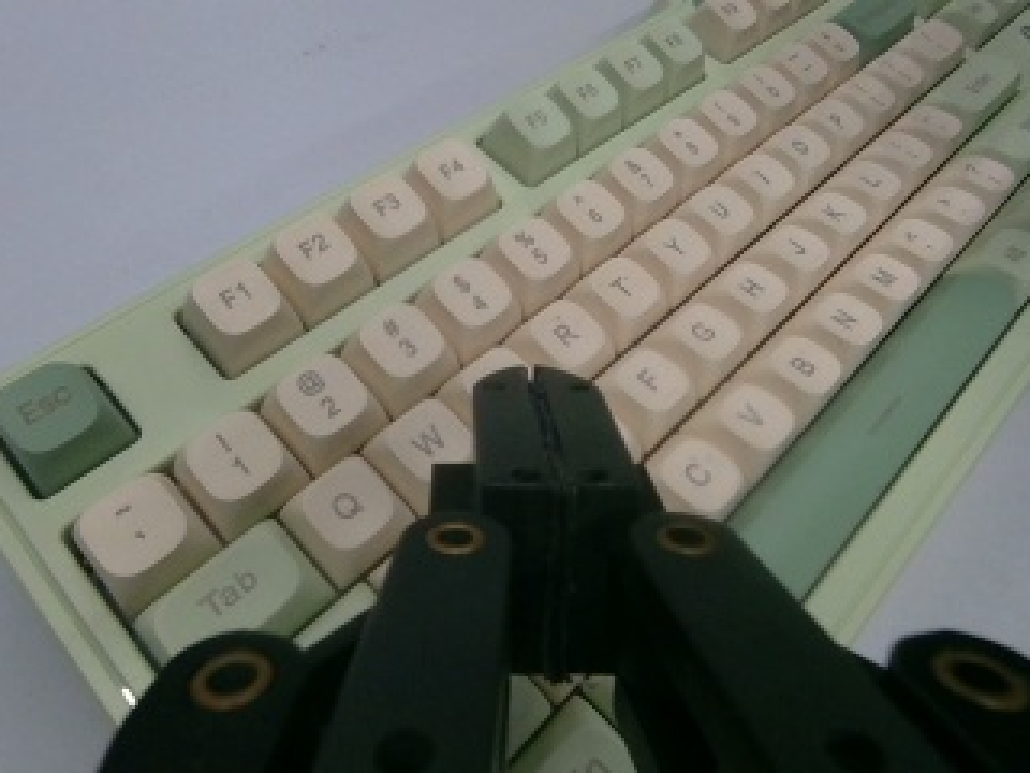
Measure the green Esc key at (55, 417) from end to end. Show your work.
True size ≈ 1.9 cm
Edge pixels: (27, 375), (90, 469)
Apparent size = √((90 - 27)² + (469 - 375)²) = 113 px
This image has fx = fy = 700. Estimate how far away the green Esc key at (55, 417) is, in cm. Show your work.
Distance from the camera = focal length · true size / apparent size = 700 · 1.9 / 113 = 11.8 cm
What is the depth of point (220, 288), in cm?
13.4
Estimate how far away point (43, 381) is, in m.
0.120
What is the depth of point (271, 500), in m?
0.122
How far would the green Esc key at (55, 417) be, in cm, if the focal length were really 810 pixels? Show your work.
Distance from the camera = focal length · true size / apparent size = 810 · 1.9 / 113 = 13.6 cm
